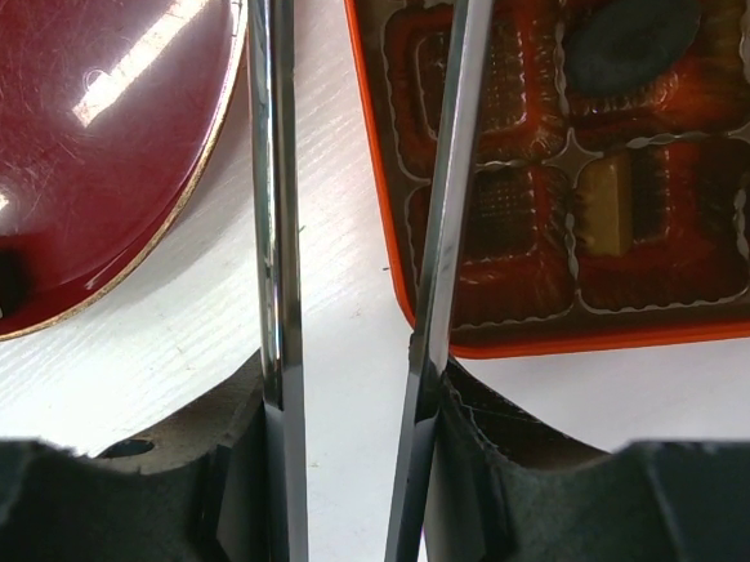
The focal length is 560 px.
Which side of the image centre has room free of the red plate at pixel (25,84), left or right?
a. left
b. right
b

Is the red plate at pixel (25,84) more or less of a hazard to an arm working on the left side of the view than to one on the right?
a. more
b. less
a

